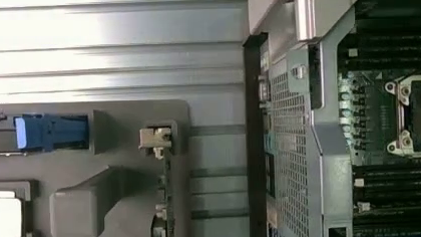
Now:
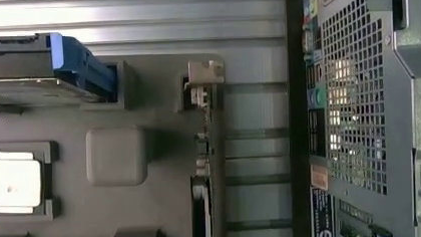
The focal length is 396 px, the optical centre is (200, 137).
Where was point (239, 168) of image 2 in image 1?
[204, 202]
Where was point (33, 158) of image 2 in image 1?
[15, 196]
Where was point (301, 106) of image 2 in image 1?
[258, 148]
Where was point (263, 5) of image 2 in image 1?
[227, 53]
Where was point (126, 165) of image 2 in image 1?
[83, 222]
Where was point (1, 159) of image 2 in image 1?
out of view
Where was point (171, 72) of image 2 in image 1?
[141, 117]
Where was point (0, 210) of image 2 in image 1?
out of view
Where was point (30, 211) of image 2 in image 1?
out of view
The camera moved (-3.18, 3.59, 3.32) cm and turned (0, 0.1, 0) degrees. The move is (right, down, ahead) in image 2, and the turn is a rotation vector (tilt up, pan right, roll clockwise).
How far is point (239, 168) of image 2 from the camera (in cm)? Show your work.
Match in image 1: (204, 202)
Lens distortion: small
Without the rotation = (204, 202) rotated by (0, -0.1, 0) degrees = (203, 202)
Shift in x = 203 - 239 = -36 px
Pixels from centre = 203 - 200 = 3 px
Depth = (focal length · move right - pixels from centre · move ahead) / shift = (396 · (-3.18) - 3 · 3.32) / (-36) = (-1259.28 - 9.96) / (-36) = -1269.24 / (-36) = 35.3 cm
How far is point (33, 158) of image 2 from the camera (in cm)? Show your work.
Match in image 1: (15, 196)
Lens distortion: small
Without the rotation = (15, 196) rotated by (0, -0.1, 0) degrees = (14, 196)
Shift in y = 196 - 158 = 38 px
Pixels from centre = 196 - 137 = 59 px
Depth = (focal length · move down - pixels from centre · move ahead) / shift = (396 · 3.59 - 59 · 3.32) / 38 = (1421.64 - 195.88) / 38 = 1225.76 / 38 = 32.3 cm
